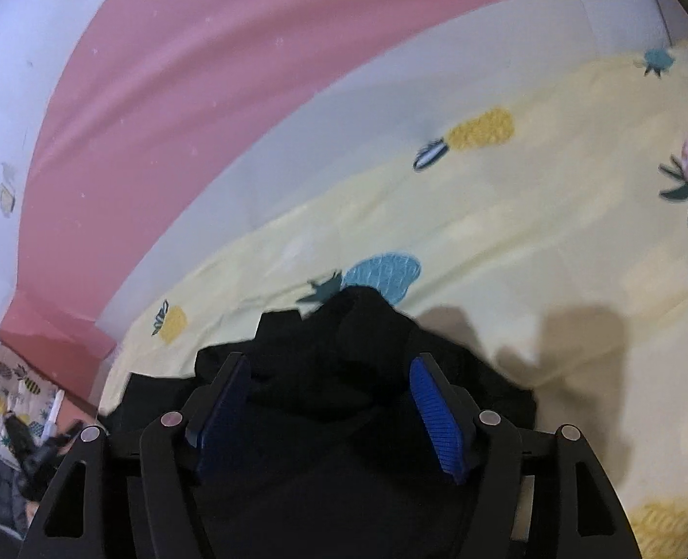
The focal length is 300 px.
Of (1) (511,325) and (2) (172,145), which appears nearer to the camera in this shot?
(1) (511,325)

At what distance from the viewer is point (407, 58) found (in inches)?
14.25

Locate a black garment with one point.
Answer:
(355, 345)

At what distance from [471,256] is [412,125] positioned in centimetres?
27.3

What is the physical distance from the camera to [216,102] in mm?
407

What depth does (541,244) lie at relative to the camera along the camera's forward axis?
0.834 ft

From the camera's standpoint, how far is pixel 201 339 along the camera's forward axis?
500 mm

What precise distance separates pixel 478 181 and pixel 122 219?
731mm

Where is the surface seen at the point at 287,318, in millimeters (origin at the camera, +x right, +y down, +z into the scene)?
(-66, 45, 342)

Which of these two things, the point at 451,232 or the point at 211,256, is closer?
the point at 451,232

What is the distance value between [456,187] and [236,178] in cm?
38.5

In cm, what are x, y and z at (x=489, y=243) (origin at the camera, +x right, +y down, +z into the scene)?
(15.4, -3.8, 29.1)

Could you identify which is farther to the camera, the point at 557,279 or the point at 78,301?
the point at 78,301

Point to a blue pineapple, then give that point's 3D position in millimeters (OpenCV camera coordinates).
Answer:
(384, 272), at (48, -8, 356)

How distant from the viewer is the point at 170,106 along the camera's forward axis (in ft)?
1.311

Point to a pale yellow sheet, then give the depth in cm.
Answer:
[549,258], 24.1 cm

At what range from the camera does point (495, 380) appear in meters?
0.200

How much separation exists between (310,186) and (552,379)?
1.573 feet

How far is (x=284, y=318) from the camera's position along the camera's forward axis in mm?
342

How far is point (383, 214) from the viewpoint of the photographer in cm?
41.2
